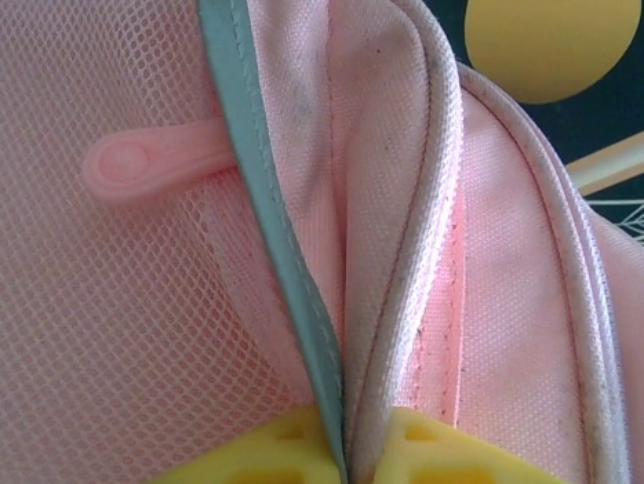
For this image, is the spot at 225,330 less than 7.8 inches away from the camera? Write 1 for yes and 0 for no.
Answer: 1
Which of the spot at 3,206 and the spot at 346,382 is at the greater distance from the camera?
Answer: The spot at 3,206.
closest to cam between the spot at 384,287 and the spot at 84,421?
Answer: The spot at 384,287.
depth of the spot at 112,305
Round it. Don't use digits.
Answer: Five inches.
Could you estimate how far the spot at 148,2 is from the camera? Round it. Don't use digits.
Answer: Five inches.
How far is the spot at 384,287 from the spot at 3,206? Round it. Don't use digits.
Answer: Four inches.
